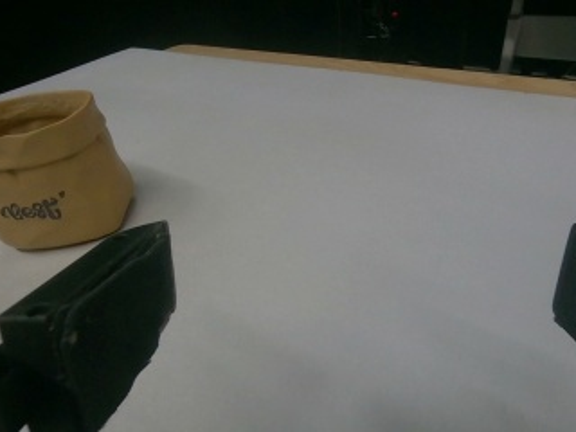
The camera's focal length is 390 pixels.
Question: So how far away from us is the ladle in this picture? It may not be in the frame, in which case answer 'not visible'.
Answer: not visible

